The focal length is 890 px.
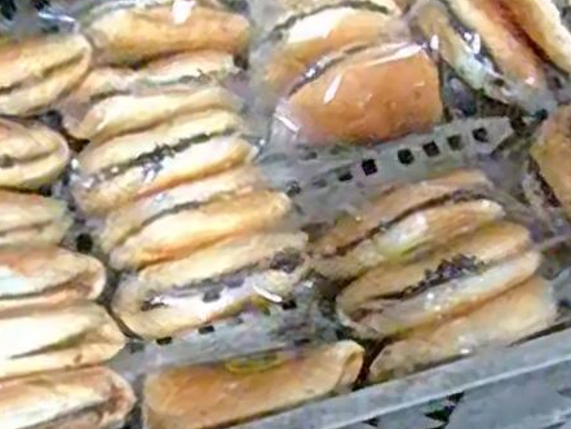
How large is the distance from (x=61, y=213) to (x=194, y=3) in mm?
194

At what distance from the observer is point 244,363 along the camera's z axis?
25.95 inches

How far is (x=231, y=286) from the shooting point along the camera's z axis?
59.0 cm

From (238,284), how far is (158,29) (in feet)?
0.755

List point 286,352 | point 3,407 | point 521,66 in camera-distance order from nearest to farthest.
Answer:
point 3,407, point 286,352, point 521,66

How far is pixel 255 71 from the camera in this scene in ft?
2.314

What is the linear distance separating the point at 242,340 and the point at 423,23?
0.934 ft

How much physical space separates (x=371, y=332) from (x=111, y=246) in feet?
0.647

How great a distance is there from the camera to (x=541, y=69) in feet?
2.364

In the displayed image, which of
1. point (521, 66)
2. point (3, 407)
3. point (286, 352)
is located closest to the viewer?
point (3, 407)

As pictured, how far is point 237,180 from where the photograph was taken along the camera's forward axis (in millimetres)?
641

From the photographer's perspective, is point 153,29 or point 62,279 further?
point 153,29

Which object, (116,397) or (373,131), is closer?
(116,397)

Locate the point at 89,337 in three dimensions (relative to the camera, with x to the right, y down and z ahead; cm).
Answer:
(-13.2, 8.3, 59.3)

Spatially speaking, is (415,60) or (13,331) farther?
(415,60)

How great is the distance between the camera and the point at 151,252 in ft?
2.042

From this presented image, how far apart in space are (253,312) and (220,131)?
13.7cm

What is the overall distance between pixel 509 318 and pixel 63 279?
11.88 inches

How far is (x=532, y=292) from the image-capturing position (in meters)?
0.605

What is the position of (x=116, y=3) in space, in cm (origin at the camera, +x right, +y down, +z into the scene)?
(-13.2, -16.4, 69.9)

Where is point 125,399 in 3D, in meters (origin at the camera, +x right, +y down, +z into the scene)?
(-0.110, 0.128, 0.606)

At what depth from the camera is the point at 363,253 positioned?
623mm

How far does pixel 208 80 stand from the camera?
2.286 ft
